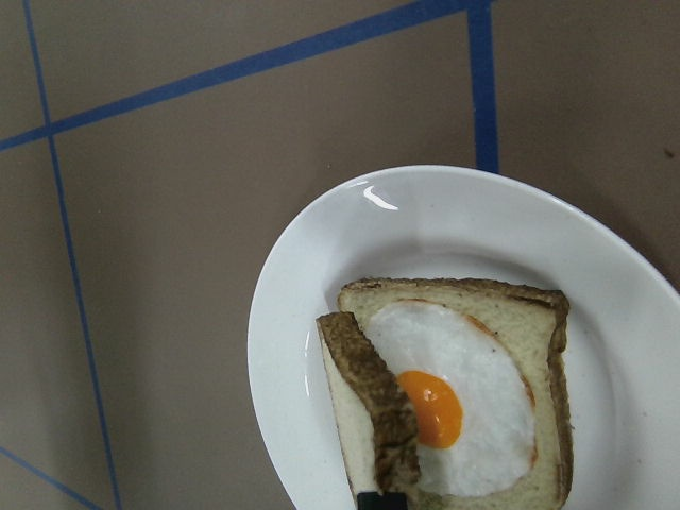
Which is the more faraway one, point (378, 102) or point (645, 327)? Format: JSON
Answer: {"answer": "point (378, 102)"}
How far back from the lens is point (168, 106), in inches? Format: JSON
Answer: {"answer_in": 13.4}
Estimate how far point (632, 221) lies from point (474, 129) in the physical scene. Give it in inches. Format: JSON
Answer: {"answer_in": 2.9}
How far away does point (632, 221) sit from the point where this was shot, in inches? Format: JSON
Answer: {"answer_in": 7.4}
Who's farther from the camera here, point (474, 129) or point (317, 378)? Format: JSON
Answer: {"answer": "point (317, 378)"}
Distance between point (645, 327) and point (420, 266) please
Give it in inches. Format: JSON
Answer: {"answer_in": 3.7}
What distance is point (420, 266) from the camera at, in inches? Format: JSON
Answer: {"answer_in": 9.0}
